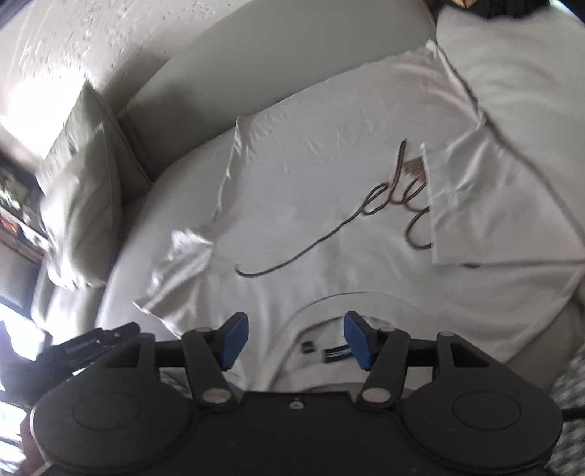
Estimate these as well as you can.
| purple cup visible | No. |
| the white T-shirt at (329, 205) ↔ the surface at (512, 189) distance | 188 mm. |
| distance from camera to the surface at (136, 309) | 400 mm. |
